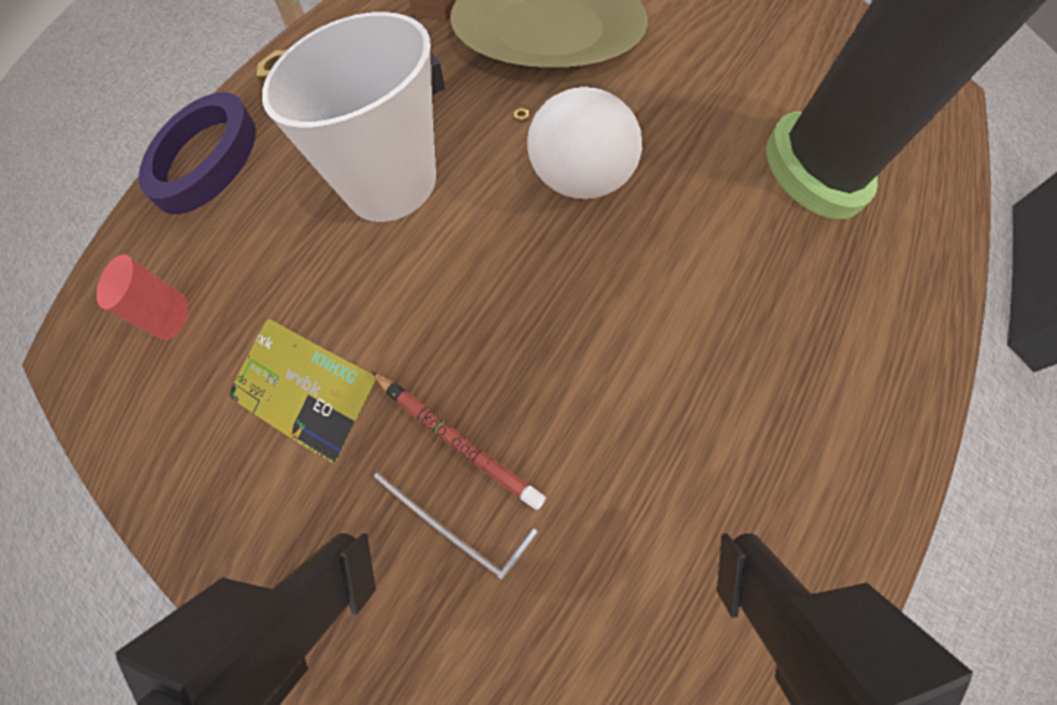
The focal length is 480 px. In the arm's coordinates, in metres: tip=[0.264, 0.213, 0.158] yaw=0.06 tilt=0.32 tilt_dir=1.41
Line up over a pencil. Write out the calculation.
Pencil: at (461, 444)
Spot straight below the gripper: (539, 539)
Offset right in the image ≈ -0.040 m
Offset up in the image ≈ 0.048 m
Image right, in the arm's axes = (cos(yaw), sin(yaw)) = (cos(0.06), sin(0.06)) = (0.998, 0.060)
Image up, in the arm's axes = (-sin(yaw), cos(yaw)) = (-0.060, 0.998)
Move = offset right * image right + offset up * image up = -0.040 * (0.998, 0.060) + 0.048 * (-0.060, 0.998) = (-0.043, 0.046) m
Target = tip + move = (0.264, 0.213) + (-0.043, 0.046) = (0.221, 0.259) m
Distance to move = sqrt((-0.043)^2 + 0.046^2) = 0.063 m
Lined up already (within 0.02 m)? 0.063 >= 0.02, so no
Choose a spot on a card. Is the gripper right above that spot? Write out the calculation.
Card: at (301, 389)
Spot straight below the gripper: (539, 539)
Offset right in the image ≈ -0.137 m
Offset up in the image ≈ 0.075 m
Image right, in the arm's axes = (cos(yaw), sin(yaw)) = (cos(0.06), sin(0.06)) = (0.998, 0.060)
Image up, in the arm's axes = (-sin(yaw), cos(yaw)) = (-0.060, 0.998)
Move = offset right * image right + offset up * image up = -0.137 * (0.998, 0.060) + 0.075 * (-0.060, 0.998) = (-0.141, 0.067) m
Target = tip + move = (0.264, 0.213) + (-0.141, 0.067) = (0.123, 0.280) m
Distance to move = sqrt((-0.141)^2 + 0.067^2) = 0.156 m
Lined up (within 0.02 m)? 0.156 >= 0.02, so no
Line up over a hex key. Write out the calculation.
Hex key: at (457, 539)
Spot straight below the gripper: (539, 539)
Offset right in the image ≈ -0.042 m
Offset up in the image ≈ 0.000 m
Image right, in the arm's axes = (cos(yaw), sin(yaw)) = (cos(0.06), sin(0.06)) = (0.998, 0.060)
Image up, in the arm's axes = (-sin(yaw), cos(yaw)) = (-0.060, 0.998)
Move = offset right * image right + offset up * image up = -0.042 * (0.998, 0.060) + 0.000 * (-0.060, 0.998) = (-0.042, -0.003) m
Target = tip + move = (0.264, 0.213) + (-0.042, -0.003) = (0.222, 0.210) m
Distance to move = sqrt((-0.042)^2 + (-0.003)^2) = 0.042 m
Lined up already (within 0.02 m)? 0.042 >= 0.02, so no
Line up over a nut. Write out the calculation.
Nut: at (521, 113)
Spot straight below the gripper: (539, 539)
Offset right in the image ≈ -0.016 m
Offset up in the image ≈ 0.271 m
Image right, in the arm's axes = (cos(yaw), sin(yaw)) = (cos(0.06), sin(0.06)) = (0.998, 0.060)
Image up, in the arm's axes = (-sin(yaw), cos(yaw)) = (-0.060, 0.998)
Move = offset right * image right + offset up * image up = -0.016 * (0.998, 0.060) + 0.271 * (-0.060, 0.998) = (-0.032, 0.269) m
Target = tip + move = (0.264, 0.213) + (-0.032, 0.269) = (0.232, 0.482) m
Distance to move = sqrt((-0.032)^2 + 0.269^2) = 0.271 m
Lined up already (within 0.02 m)? 0.271 >= 0.02, so no
